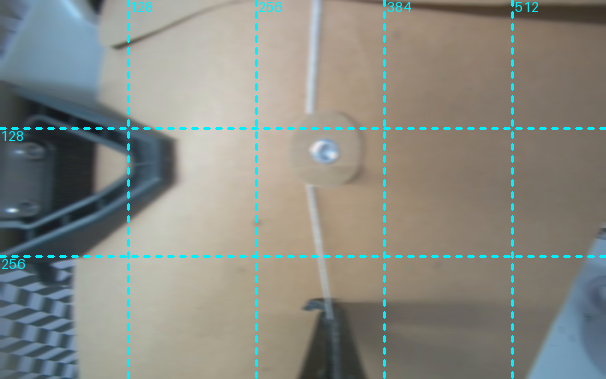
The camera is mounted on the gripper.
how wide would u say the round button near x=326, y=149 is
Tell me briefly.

Probably around 1.0 centimetres.

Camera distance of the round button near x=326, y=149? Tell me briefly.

Approximately 7.8 centimetres.

